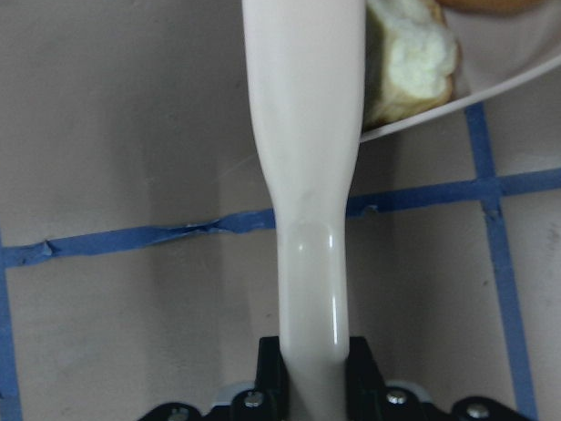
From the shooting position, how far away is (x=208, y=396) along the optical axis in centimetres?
19.4

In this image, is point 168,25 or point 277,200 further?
point 168,25

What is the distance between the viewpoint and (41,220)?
19.6cm

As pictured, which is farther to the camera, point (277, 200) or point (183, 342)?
point (183, 342)

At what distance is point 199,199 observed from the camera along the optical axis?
0.651 feet

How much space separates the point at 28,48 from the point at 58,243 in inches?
3.67

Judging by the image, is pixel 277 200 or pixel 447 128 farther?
pixel 447 128

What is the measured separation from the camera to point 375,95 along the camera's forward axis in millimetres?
180

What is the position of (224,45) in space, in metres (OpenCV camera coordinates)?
(-0.026, -0.078, 0.199)

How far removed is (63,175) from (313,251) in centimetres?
13.1

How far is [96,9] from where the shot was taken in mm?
198

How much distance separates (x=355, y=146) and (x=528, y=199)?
0.11m

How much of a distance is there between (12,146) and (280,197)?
0.14 meters

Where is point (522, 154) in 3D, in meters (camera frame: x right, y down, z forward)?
(0.118, -0.027, 0.204)

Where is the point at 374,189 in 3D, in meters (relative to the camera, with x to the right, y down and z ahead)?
(0.045, -0.010, 0.201)

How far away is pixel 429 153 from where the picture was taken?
203mm

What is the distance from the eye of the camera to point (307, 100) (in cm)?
13.7

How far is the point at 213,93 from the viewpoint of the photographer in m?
0.20

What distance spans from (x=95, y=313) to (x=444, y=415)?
154 mm

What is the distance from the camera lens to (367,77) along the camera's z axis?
0.18 m

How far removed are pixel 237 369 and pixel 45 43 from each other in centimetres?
17.8
